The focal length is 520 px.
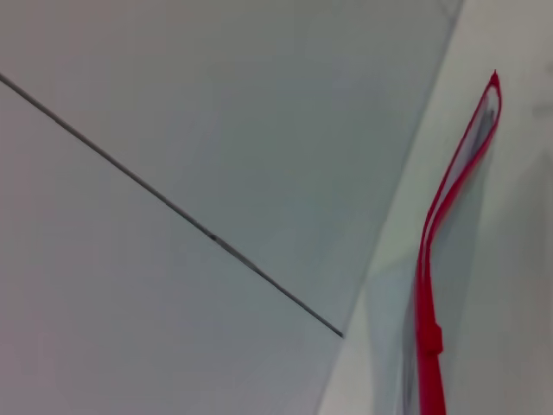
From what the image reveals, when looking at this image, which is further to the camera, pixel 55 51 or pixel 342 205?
pixel 342 205

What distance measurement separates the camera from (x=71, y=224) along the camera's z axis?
12.32 inches

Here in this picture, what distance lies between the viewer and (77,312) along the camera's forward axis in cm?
31.4

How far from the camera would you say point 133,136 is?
0.340 m

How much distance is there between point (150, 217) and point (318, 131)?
174 mm

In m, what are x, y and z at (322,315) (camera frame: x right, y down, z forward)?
(0.043, 0.088, 0.439)

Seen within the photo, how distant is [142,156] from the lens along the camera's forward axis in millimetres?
344

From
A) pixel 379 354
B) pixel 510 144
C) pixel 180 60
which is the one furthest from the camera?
pixel 510 144

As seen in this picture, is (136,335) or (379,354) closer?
(136,335)

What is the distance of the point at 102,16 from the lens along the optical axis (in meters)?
0.329

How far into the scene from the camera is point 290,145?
431mm

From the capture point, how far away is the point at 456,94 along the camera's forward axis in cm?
55.2

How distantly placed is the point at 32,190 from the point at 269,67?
206mm

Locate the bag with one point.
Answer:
(467, 260)

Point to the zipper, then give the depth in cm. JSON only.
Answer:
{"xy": [424, 289], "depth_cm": 47.2}

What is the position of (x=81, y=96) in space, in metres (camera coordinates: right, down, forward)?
(-0.113, -0.068, 0.319)

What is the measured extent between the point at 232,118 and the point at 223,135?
1.6cm

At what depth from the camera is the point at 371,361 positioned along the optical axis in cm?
45.4

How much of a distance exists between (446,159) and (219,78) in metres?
0.262
